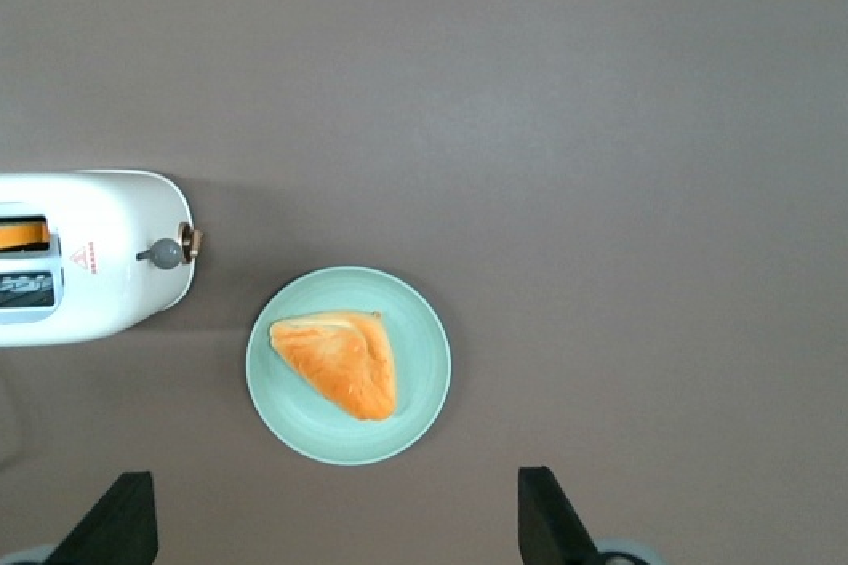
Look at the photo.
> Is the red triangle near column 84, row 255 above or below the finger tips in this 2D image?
above
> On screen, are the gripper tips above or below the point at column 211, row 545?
above
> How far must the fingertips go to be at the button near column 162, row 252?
about 36.1 centimetres
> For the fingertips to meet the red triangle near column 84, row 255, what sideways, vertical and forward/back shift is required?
20.7 centimetres to the left, 1.4 centimetres up and 29.3 centimetres forward
